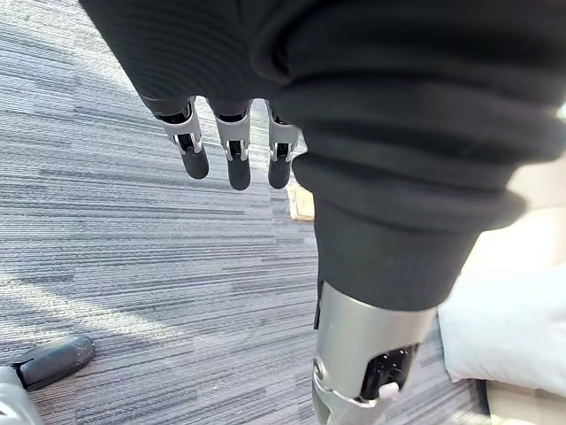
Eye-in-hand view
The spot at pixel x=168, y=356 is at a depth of 55.8 cm.
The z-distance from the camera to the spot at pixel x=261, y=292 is 67.7 cm.
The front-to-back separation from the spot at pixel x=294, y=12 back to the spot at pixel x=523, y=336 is 85.6 cm.
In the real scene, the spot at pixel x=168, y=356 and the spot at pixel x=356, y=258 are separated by 62.8 cm, point to point.
